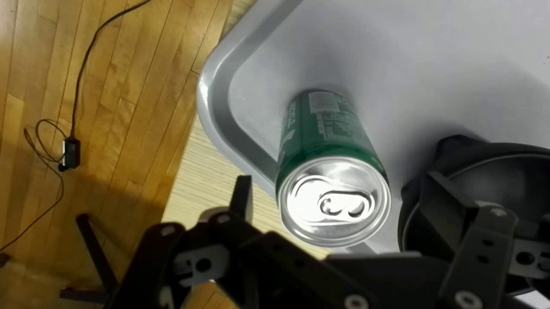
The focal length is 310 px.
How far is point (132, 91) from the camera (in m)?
1.02
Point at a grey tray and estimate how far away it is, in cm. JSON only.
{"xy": [429, 52], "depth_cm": 21.3}
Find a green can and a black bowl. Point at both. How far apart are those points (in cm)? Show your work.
Green can: at (331, 124), depth ≈ 16.5 cm
Black bowl: at (511, 171), depth ≈ 22.3 cm
Difference across the image ≈ 14.1 cm
Depth difference = 22.3 - 16.5 = 5.8 cm
Total distance = √(difference across the image² + depth difference²) = √(14.1² + 5.8²) = 15.2 cm
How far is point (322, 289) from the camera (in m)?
0.07
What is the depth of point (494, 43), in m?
0.21
